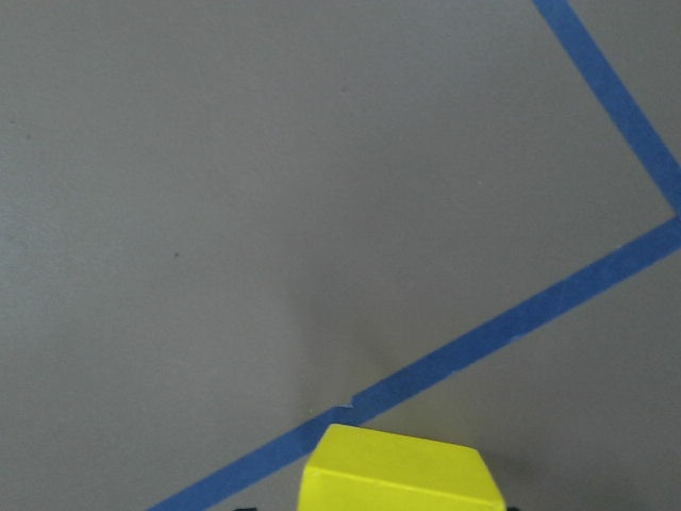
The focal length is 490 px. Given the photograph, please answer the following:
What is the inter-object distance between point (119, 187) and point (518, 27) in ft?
0.531

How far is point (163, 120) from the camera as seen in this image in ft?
0.634

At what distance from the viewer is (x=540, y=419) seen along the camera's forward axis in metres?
0.166

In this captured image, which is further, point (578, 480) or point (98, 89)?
point (98, 89)

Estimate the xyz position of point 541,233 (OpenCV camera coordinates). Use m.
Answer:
(0.070, -0.008, 0.172)

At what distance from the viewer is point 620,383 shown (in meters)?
0.164

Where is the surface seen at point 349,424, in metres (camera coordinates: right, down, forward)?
(0.003, 0.059, 0.174)

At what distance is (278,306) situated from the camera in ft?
0.594

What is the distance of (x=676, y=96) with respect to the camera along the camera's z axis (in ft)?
0.558

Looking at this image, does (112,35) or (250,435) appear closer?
(250,435)

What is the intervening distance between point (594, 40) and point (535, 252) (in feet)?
0.259

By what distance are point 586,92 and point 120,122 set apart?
0.175m

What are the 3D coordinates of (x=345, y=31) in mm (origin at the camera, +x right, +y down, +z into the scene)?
(2, -86, 187)

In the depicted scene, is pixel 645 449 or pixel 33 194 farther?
pixel 33 194

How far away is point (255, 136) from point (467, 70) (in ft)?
0.269

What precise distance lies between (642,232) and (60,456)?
0.225 meters

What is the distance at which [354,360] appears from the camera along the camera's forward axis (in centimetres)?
17.6

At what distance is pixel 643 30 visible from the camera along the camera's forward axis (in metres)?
0.173

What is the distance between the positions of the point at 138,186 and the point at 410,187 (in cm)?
10.5

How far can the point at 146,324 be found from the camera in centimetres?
18.7

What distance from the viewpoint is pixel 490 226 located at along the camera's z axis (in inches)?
6.85
